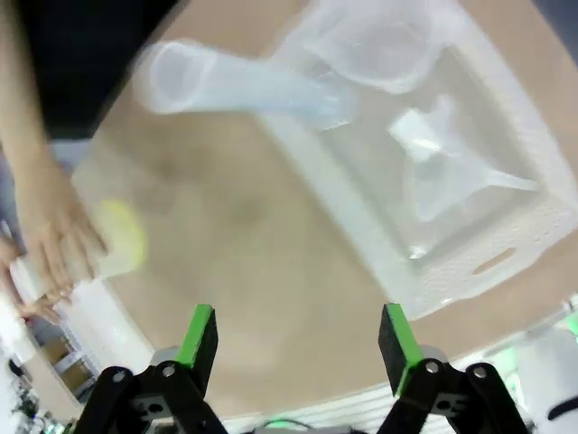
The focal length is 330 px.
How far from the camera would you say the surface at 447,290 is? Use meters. 0.29 meters
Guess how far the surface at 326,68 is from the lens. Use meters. 0.34 meters
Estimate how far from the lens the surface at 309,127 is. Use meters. 0.35 meters
